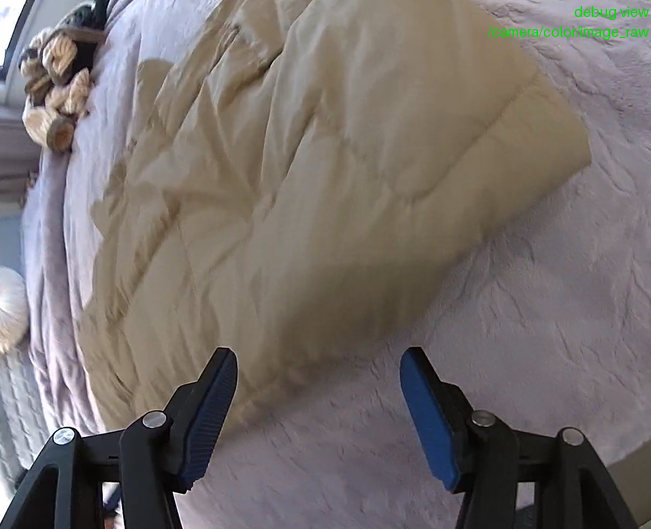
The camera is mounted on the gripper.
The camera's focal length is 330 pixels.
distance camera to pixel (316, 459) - 21 cm
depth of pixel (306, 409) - 21 cm
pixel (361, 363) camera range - 19 cm
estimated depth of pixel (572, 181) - 12 cm
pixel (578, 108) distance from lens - 11 cm
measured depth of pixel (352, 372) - 19 cm
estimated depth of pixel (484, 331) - 15 cm
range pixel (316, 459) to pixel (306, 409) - 4 cm
